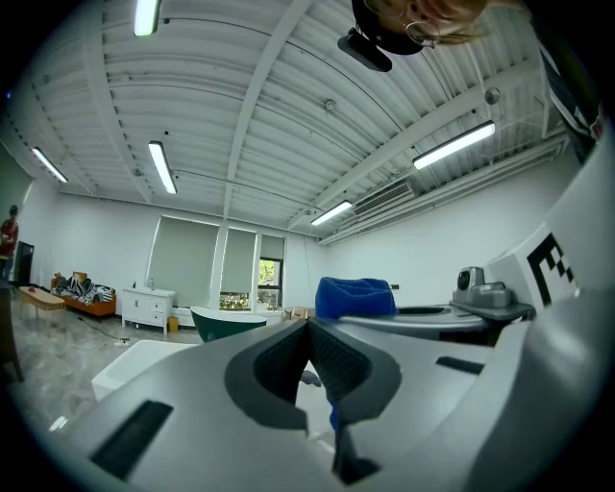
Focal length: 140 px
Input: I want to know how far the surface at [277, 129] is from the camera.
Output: 148.2cm.
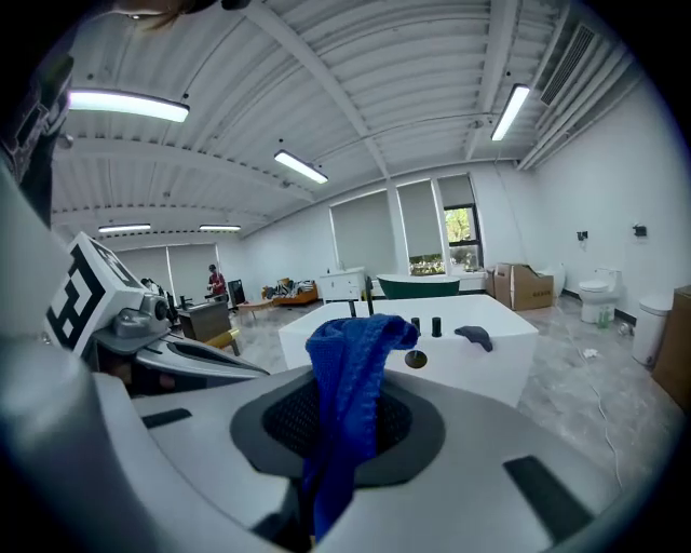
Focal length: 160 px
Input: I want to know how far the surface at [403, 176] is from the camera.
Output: 315.2cm.
